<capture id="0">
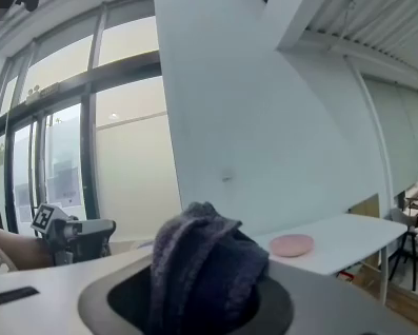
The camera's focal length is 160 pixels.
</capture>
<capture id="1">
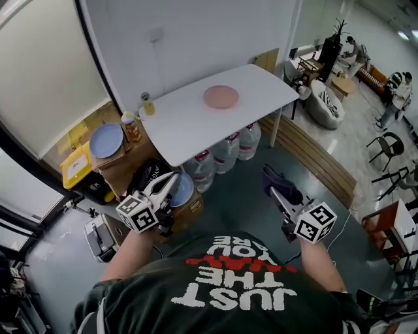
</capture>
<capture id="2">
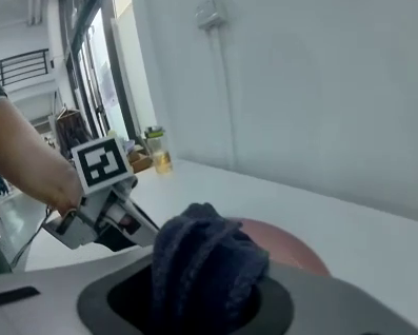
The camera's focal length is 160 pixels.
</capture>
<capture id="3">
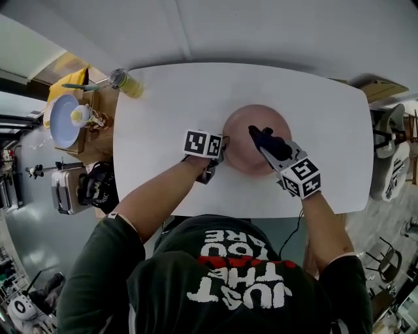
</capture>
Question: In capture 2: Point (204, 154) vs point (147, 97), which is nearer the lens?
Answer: Point (204, 154).

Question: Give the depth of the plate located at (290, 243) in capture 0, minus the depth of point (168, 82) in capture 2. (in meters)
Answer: 0.22 m.

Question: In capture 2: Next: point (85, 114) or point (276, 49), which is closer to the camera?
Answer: Point (276, 49).

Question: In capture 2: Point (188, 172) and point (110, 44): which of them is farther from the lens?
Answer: Point (110, 44).

